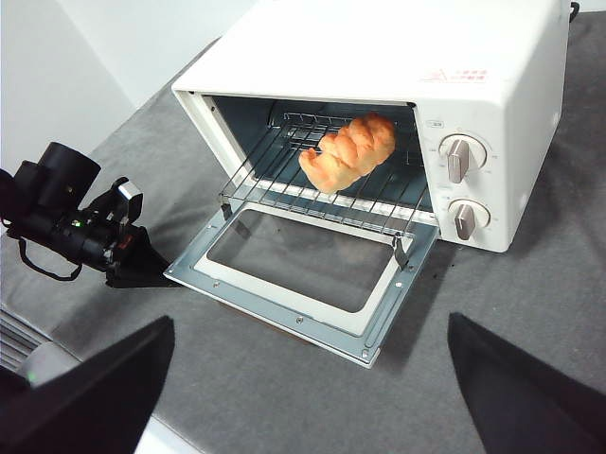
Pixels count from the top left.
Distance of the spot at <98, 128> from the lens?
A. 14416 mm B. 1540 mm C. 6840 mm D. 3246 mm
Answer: B
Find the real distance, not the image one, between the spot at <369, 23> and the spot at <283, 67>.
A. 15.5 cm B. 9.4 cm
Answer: B
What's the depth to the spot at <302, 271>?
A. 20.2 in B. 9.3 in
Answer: A
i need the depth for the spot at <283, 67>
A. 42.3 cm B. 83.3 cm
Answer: A
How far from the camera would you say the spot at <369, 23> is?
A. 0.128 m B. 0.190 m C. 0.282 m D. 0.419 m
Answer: D
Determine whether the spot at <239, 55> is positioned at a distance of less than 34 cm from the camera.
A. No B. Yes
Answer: A
